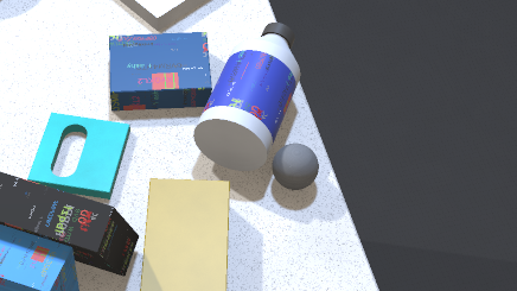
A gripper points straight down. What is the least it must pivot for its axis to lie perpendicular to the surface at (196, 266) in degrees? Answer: 0
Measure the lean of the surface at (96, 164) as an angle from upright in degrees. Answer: 90
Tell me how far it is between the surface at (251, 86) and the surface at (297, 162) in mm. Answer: 75
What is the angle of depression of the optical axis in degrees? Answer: 52
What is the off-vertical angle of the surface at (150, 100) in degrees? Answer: 0
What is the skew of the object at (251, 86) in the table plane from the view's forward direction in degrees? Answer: 15
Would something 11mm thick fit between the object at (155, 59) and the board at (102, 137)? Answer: Yes.
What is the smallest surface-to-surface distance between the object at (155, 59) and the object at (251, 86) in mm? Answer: 6
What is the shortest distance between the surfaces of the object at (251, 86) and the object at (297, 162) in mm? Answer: 5
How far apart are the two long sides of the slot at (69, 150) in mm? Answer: 22
